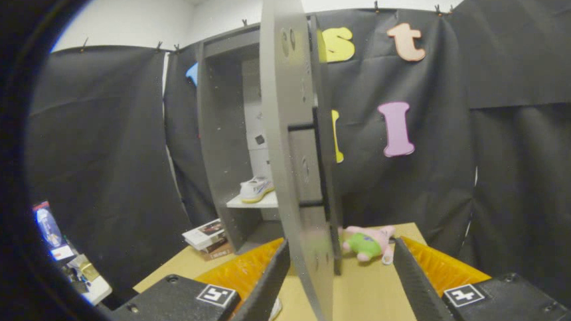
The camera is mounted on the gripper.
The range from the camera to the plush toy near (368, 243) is 726 mm.
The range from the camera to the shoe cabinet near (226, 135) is 757 mm.
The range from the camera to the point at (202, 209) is 1243 mm.
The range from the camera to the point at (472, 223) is 811 mm.
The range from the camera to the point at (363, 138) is 1008 mm.
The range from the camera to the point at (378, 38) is 881 mm.
